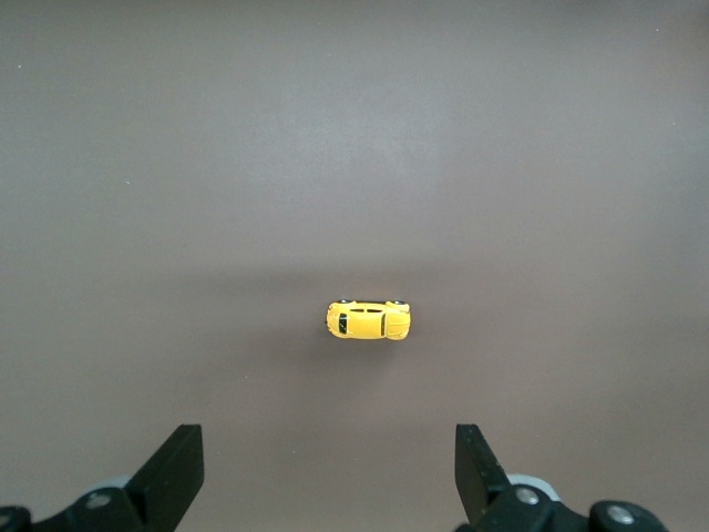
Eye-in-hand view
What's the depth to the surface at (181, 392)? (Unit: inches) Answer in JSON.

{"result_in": 22.3}

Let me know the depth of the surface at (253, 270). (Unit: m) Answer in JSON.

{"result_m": 0.545}

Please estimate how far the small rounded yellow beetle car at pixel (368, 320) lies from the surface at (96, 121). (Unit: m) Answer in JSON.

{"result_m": 0.403}

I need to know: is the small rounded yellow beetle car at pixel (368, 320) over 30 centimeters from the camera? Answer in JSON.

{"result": true}

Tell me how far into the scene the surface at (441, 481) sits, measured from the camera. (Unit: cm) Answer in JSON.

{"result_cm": 60.3}

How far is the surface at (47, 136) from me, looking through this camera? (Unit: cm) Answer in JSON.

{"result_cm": 50.8}

